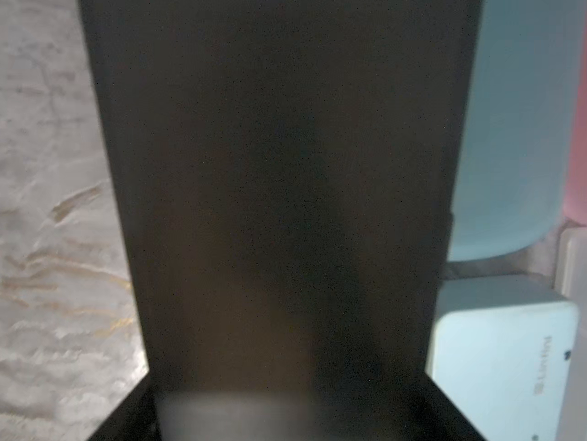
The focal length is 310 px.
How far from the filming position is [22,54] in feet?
0.347

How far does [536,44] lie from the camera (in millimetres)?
118

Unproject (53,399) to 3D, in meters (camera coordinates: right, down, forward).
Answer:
(-0.110, 0.076, 0.141)

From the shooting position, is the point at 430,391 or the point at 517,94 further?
the point at 517,94

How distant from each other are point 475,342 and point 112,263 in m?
0.157

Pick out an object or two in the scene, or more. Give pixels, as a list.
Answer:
- black oblong pencil case (278, 152)

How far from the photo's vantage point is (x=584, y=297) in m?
0.163

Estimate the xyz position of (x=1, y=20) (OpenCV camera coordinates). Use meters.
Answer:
(-0.102, -0.065, 0.103)

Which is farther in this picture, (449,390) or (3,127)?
(449,390)

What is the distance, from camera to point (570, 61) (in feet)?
0.406

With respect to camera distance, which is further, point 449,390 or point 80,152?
point 449,390

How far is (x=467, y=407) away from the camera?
0.463ft

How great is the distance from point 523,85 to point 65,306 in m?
0.208

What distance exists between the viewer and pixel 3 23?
10.3 cm

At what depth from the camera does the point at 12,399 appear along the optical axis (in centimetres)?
13.9

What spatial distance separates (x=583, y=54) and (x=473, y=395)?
5.58 inches

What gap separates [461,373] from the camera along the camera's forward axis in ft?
0.448
